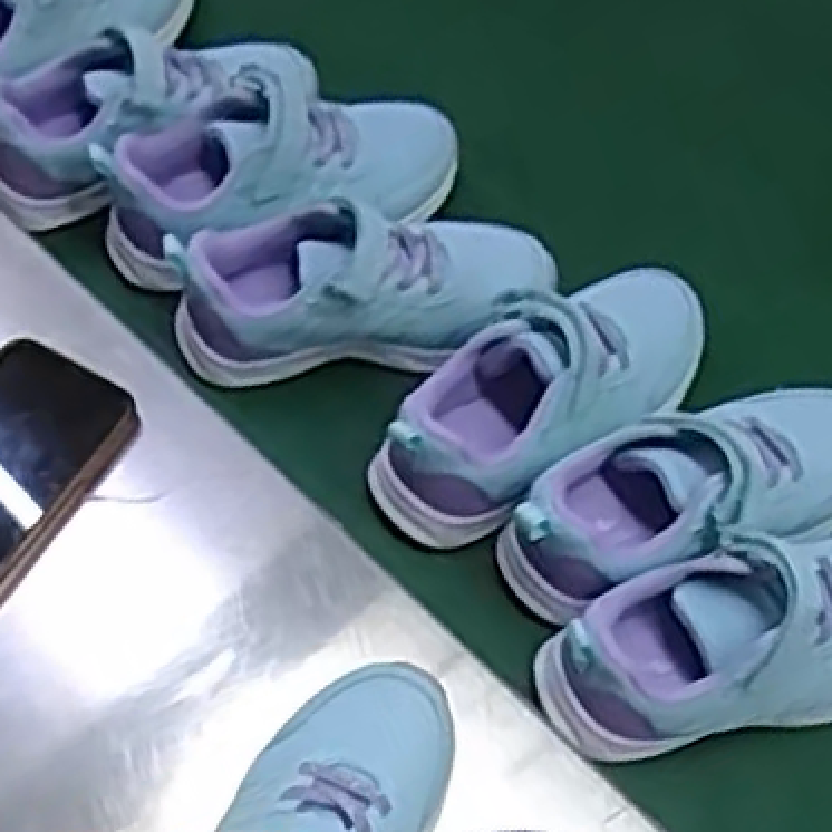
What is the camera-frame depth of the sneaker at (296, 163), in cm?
67.6
